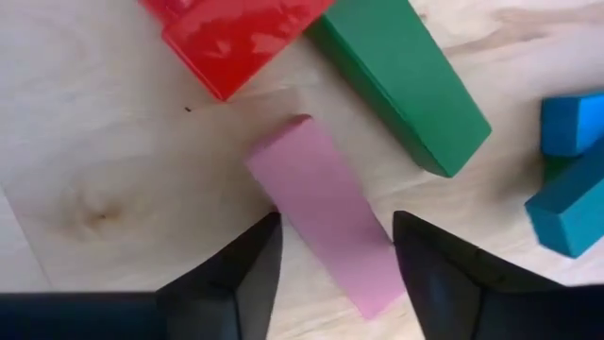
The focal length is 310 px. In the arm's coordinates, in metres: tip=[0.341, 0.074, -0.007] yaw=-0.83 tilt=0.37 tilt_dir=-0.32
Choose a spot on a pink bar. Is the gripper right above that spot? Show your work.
Pink bar: at (324, 214)
Where the gripper would land: (333, 223)
Error right in the picture ≈ -0.008 m
Error up in the picture ≈ 0.007 m
Picture right, in the arm's axes = (cos(yaw), sin(yaw)) = (cos(-0.83), sin(-0.83)) = (0.675, -0.738)
Picture up, in the arm's axes = (-sin(yaw), cos(yaw)) = (0.738, 0.675)
Move = error right × picture right + error up × picture up = -0.008 × (0.675, -0.738) + 0.007 × (0.738, 0.675) = (0.000, 0.011) m
Goal = tip + move = (0.341, 0.074) + (0.000, 0.011) = (0.341, 0.085) m
Length of the move = √(0.000² + 0.011²) = 0.011 m
Lined up (within 0.02 m)? 0.011 < 0.02, so yes
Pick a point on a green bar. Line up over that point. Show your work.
Green bar: at (395, 83)
Where the gripper would land: (333, 223)
Error right in the picture ≈ 0.011 m
Error up in the picture ≈ 0.047 m
Picture right, in the arm's axes = (cos(yaw), sin(yaw)) = (cos(-0.83), sin(-0.83)) = (0.675, -0.738)
Picture up, in the arm's axes = (-sin(yaw), cos(yaw)) = (0.738, 0.675)
Move = error right × picture right + error up × picture up = 0.011 × (0.675, -0.738) + 0.047 × (0.738, 0.675) = (0.042, 0.024) m
Goal = tip + move = (0.341, 0.074) + (0.042, 0.024) = (0.383, 0.098) m
Length of the move = √(0.042² + 0.024²) = 0.048 m
Lined up already (within 0.02 m)? 0.048 ≥ 0.02, so no
